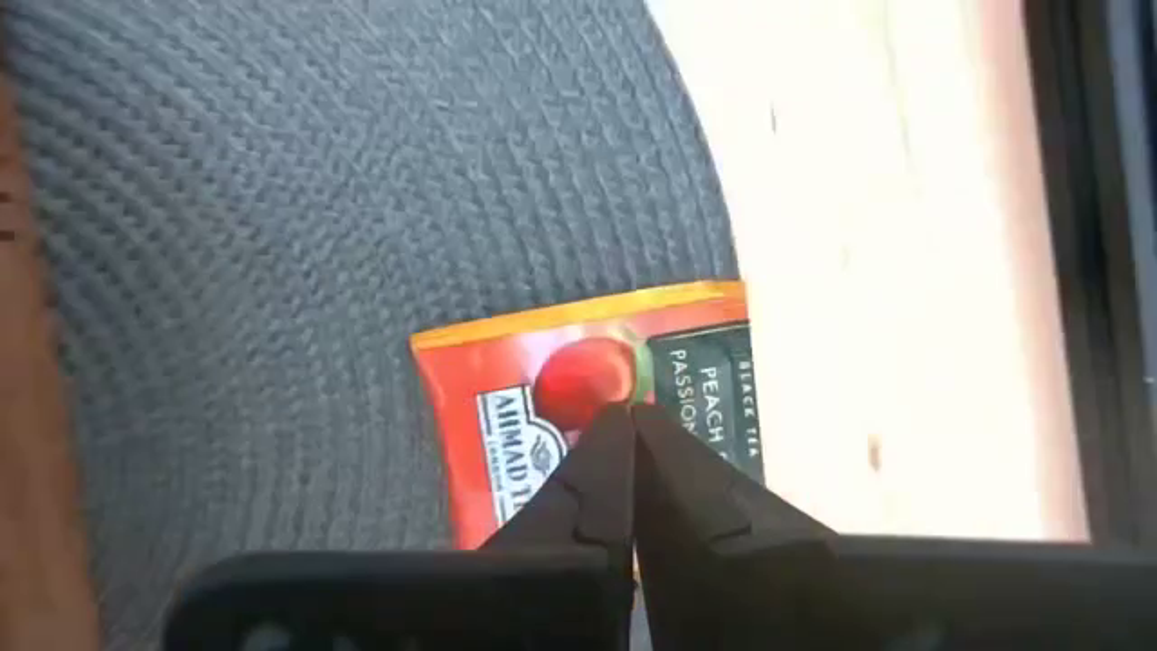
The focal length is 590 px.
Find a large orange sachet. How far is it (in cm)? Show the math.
Pixel: (525, 371)
Edges: (442, 441), (753, 371)
Size in pixels = sqrt((753 - 442)^2 + (441 - 371)^2) = 319 px
True size ≈ 7.2 cm
Distance = focal length * true size / size in pixels = 590 * 7.2 / 319 = 13.3 cm
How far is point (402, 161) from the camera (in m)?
0.123
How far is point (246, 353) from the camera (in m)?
0.121
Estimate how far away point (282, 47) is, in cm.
11.7
